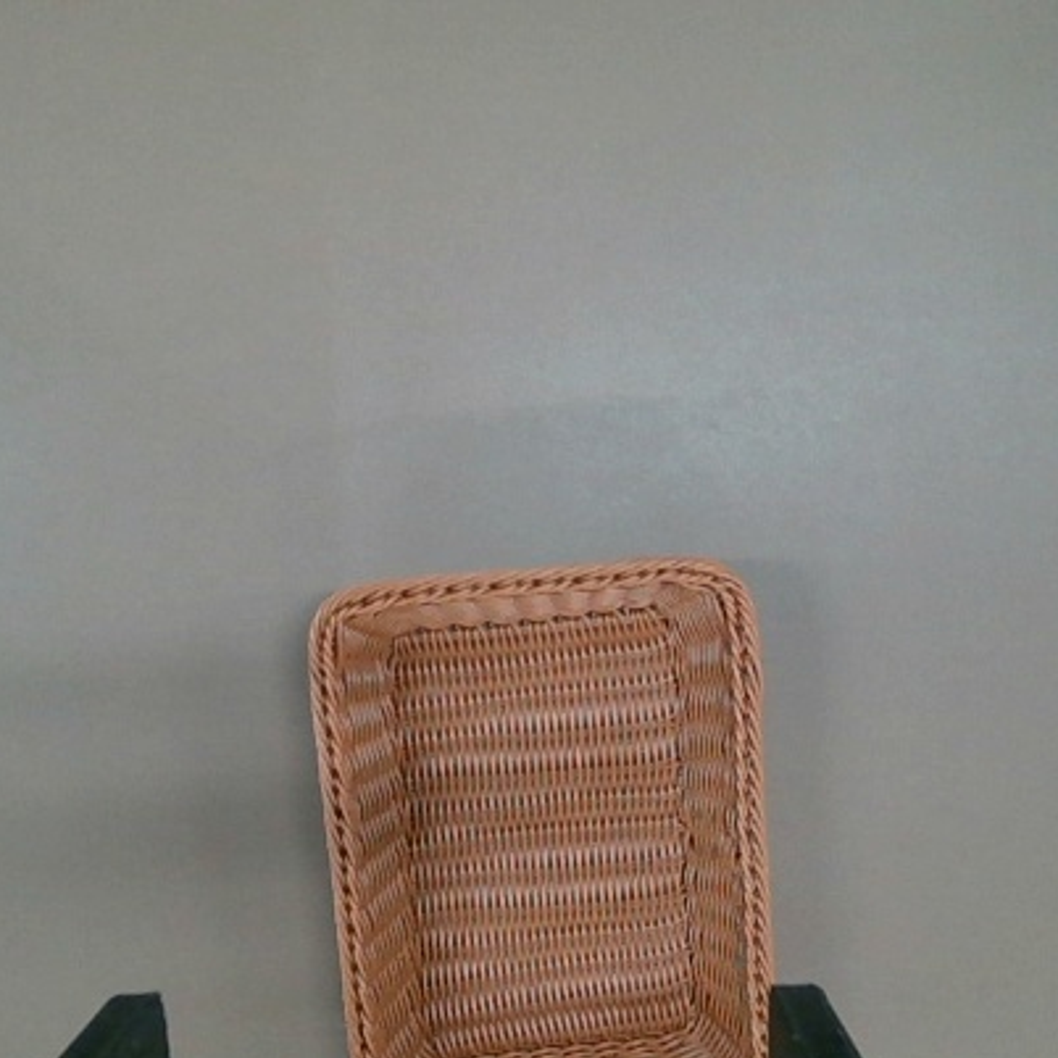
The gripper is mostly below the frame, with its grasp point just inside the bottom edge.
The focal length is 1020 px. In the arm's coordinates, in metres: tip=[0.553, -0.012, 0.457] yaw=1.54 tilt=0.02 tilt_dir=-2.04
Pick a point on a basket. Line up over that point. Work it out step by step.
Basket: pixel (540, 735)
Going straight down, the gripper lands at: (526, 656)
Gap right in the picture ≈ 0.007 m
Gap up in the picture ≈ -0.048 m
Picture right, in the arm's axes = (cos(yaw), sin(yaw)) = (cos(1.54), sin(1.54)) = (0.031, 1.000)
Picture up, in the arm's axes = (-sin(yaw), cos(yaw)) = (-1.000, 0.031)
Move = gap right × picture right + gap up × picture up = 0.007 × (0.031, 1.000) + (-0.048) × (-1.000, 0.031) = (0.048, 0.006) m
Goal = tip + move = (0.553, -0.012) + (0.048, 0.006) = (0.601, -0.006) m
Distance to move = √(0.048² + 0.006²) = 0.048 m
Lined up before the move (within 0.02 m)? 0.048 ≥ 0.02, so no
